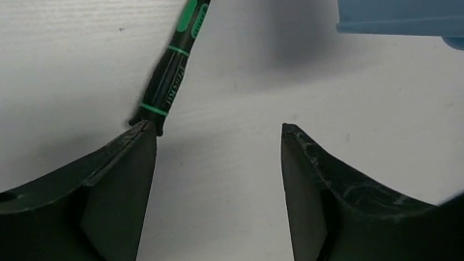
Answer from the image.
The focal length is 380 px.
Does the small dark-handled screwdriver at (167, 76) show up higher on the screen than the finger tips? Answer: yep
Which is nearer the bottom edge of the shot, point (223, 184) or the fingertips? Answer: point (223, 184)
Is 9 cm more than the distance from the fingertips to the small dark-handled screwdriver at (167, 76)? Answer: yep
